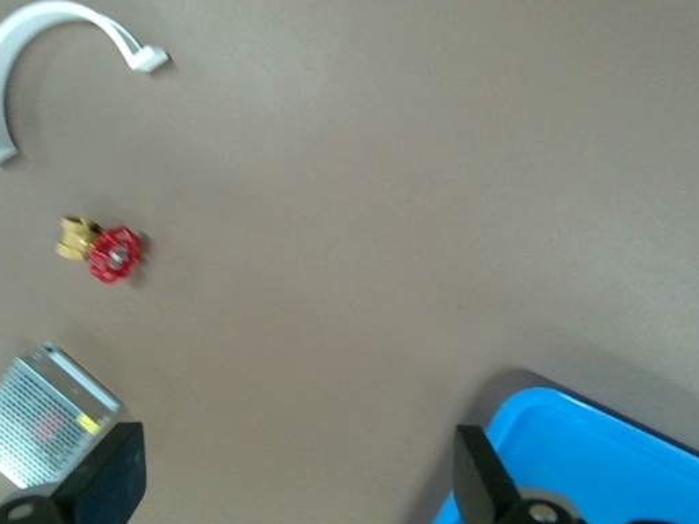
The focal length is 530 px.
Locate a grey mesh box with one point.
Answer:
[38, 419]

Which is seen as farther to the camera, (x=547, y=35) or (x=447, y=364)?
(x=447, y=364)

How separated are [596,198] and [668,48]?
0.123m

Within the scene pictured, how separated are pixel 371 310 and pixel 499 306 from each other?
0.108 m

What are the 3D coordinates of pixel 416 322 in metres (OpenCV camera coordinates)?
(0.058, 0.053, 0.460)

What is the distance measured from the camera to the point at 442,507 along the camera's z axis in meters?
0.485

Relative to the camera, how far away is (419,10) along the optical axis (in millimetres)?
420

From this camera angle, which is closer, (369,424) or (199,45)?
(199,45)

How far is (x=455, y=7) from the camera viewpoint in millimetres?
416

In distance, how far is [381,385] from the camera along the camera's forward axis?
472mm

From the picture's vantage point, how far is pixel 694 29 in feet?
1.310

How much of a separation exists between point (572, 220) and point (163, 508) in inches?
18.52

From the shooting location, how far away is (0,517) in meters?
0.101

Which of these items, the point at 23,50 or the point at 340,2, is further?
the point at 23,50

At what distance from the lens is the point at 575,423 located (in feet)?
1.493

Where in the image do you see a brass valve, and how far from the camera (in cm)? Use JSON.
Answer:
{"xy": [99, 251], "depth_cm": 43.5}

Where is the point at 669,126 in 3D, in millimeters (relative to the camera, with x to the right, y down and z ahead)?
(249, -105, 412)

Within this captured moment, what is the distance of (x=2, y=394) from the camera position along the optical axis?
47.8 cm

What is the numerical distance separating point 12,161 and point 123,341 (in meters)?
0.200
